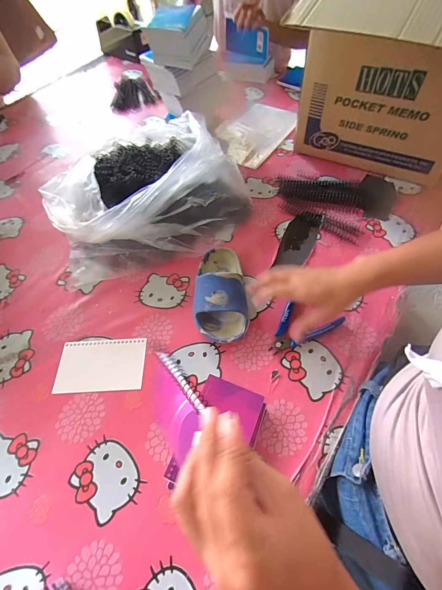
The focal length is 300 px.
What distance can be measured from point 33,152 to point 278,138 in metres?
0.644

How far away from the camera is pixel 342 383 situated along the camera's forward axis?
0.407 metres

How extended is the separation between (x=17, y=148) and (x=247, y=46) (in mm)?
721

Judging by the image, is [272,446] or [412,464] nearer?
[412,464]

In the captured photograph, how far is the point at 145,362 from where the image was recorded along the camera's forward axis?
0.445 meters

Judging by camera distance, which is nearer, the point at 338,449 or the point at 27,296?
the point at 338,449

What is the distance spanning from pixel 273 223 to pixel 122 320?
33.5 cm

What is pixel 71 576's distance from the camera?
320 mm

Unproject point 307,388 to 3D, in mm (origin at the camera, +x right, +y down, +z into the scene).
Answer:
(120, 129, 409)

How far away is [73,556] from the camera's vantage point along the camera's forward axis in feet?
1.082

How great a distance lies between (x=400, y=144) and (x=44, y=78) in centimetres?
176.4

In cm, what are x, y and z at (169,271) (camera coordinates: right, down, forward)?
(-9.3, -4.2, 53.3)

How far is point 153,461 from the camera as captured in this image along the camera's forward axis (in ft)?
1.223

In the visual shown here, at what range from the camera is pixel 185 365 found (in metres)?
0.438

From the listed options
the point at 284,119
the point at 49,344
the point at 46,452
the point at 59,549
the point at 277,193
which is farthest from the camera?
the point at 284,119

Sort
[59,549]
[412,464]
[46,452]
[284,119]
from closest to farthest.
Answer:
[412,464]
[59,549]
[46,452]
[284,119]

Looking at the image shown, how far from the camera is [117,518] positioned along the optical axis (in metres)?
0.346

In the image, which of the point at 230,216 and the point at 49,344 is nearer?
the point at 49,344

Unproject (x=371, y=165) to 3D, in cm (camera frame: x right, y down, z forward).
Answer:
(31.7, -27.3, 62.2)

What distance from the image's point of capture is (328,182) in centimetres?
61.1

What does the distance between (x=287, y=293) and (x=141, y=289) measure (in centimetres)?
25.8

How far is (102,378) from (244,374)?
0.209 m

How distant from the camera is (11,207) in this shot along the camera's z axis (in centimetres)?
65.9
